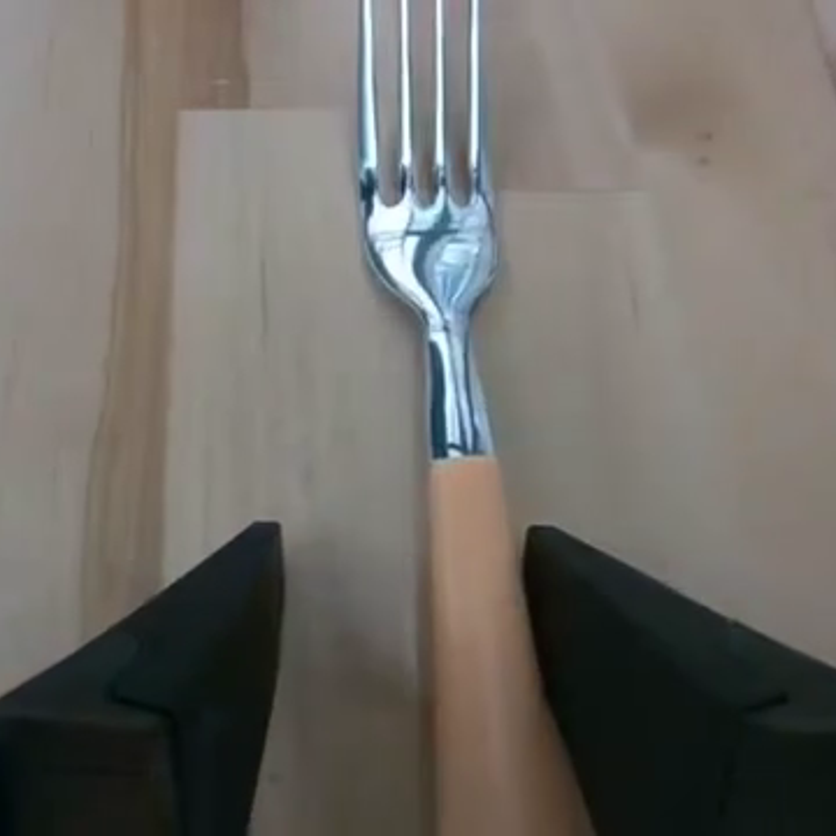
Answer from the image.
camera to the orange-handled fork at column 481, row 628 distance pls
1) 19.0cm
2) 34.4cm
3) 10.5cm
3)
Tell me how to nudge the arm so it's aiming right at the orange-handled fork at column 481, row 628. Measure in centimetres.
1.0cm to the right, then 0.7cm down.
